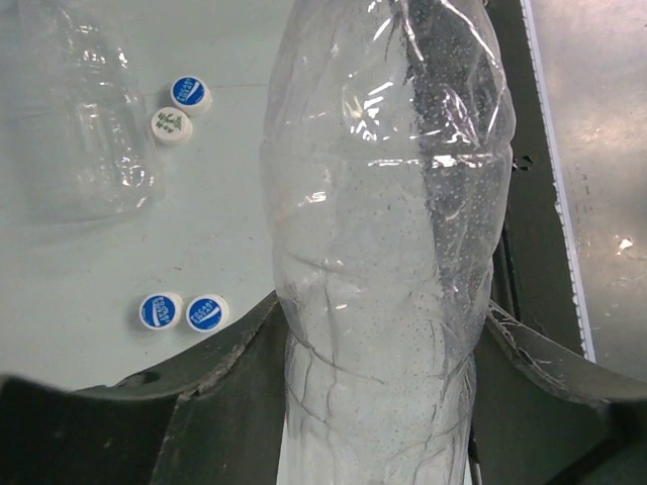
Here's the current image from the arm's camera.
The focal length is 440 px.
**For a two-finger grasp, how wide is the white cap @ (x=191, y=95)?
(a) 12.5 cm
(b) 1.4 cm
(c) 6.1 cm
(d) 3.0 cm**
d

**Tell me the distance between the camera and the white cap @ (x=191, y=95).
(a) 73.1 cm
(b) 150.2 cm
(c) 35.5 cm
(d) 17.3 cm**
c

